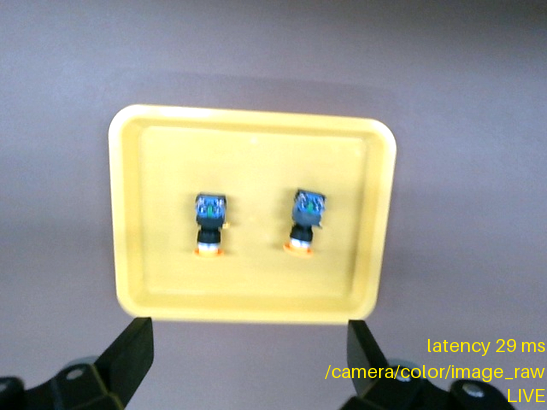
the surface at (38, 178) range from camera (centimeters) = 40.6
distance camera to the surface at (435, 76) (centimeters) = 40.5
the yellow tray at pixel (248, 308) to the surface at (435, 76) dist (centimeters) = 37.9
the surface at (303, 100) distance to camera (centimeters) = 40.4
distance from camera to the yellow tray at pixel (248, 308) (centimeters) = 43.7
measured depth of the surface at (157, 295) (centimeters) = 44.4
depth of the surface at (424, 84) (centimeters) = 40.6
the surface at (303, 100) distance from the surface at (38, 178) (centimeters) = 34.2
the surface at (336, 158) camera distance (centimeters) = 42.0
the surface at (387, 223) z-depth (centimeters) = 44.1
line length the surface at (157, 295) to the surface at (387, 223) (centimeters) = 32.3
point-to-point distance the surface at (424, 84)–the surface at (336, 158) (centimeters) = 14.1
